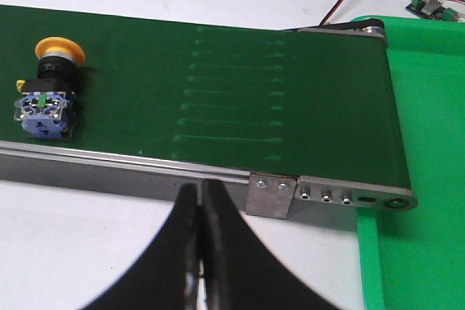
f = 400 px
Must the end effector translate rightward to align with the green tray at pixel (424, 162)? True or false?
true
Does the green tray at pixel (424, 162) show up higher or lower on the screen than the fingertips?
higher
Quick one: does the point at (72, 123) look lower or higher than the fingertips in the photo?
higher
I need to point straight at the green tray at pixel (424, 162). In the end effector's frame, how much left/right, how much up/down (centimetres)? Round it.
right by 19 cm, down by 11 cm
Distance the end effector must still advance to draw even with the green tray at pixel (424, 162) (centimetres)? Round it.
about 22 cm
